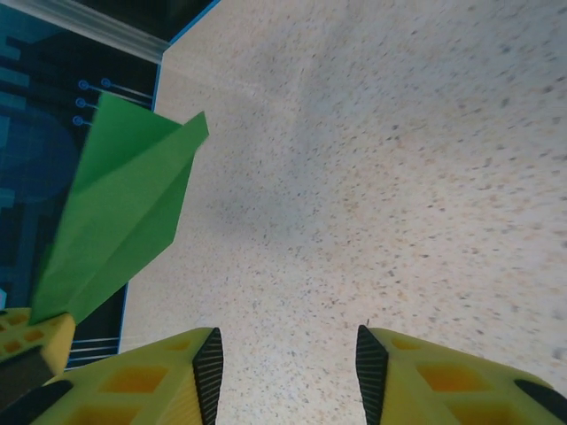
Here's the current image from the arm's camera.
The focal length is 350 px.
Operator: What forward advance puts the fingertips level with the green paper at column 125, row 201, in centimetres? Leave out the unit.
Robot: 13.9
